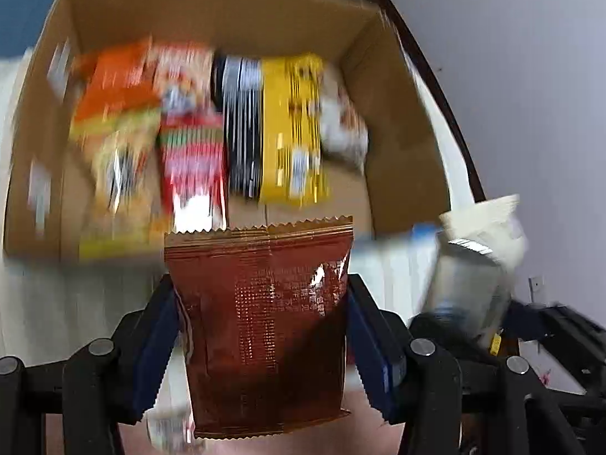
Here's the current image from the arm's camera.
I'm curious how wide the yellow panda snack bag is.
about 5.5 cm
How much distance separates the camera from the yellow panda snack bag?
about 33.8 cm
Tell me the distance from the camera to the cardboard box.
about 32.5 cm
